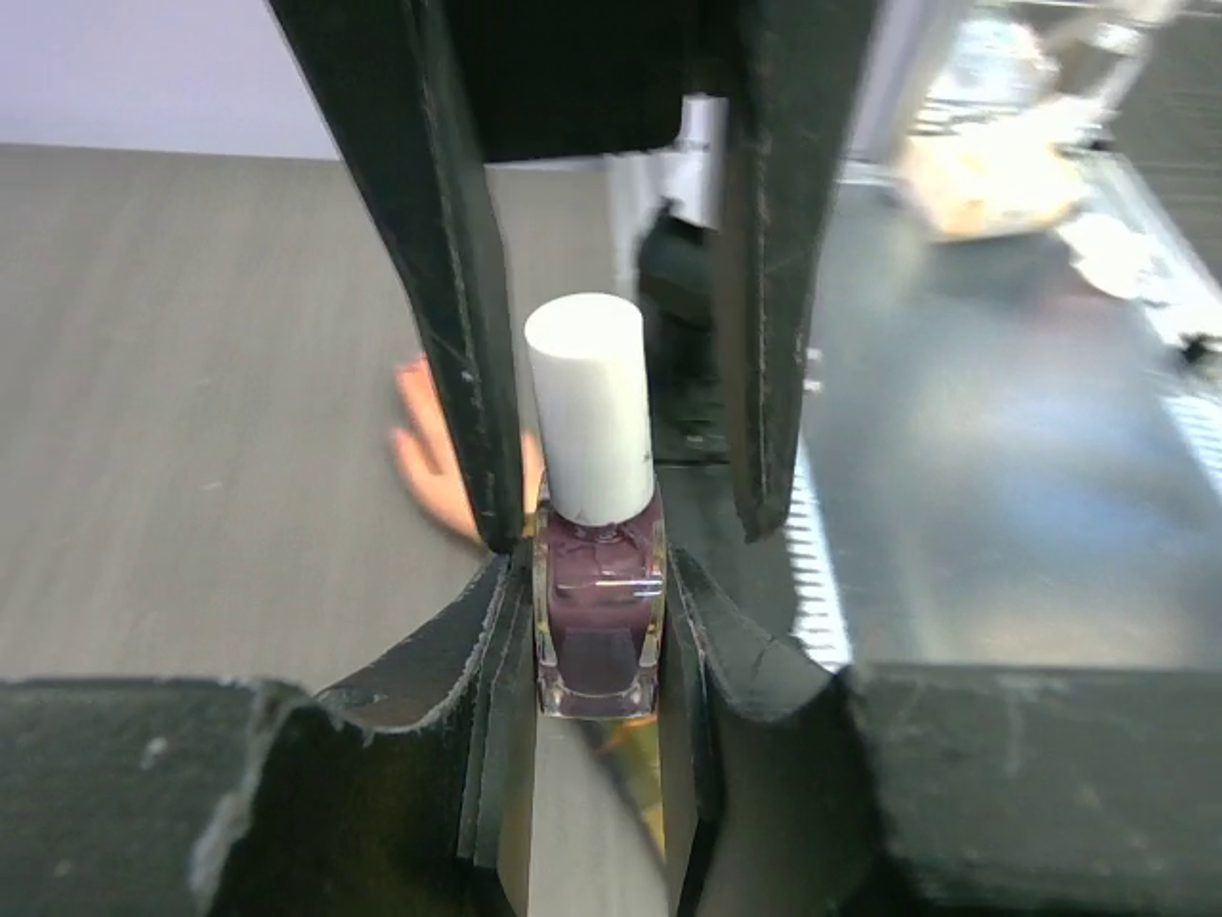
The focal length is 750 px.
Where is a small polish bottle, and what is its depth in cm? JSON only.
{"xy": [600, 533], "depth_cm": 11.1}
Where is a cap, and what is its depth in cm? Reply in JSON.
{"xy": [583, 335], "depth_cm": 9.4}
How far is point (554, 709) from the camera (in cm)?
12.1
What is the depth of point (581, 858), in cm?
39.7
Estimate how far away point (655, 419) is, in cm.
56.4
